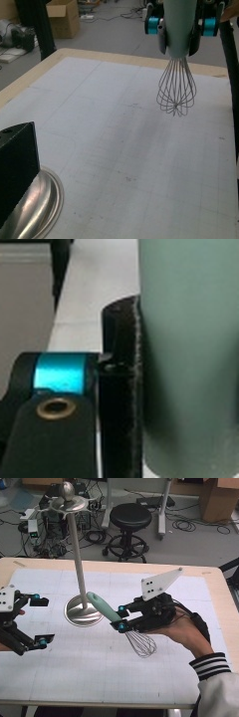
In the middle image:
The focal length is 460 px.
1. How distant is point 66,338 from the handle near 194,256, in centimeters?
That's roughly 33.8 centimeters.
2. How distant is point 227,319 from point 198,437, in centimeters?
That's roughly 2.5 centimeters.
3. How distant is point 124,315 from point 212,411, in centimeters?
That's roughly 2.7 centimeters.
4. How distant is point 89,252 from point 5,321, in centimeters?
That's roughly 93.1 centimeters.
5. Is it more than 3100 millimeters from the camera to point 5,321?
No
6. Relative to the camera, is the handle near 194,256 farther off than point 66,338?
No
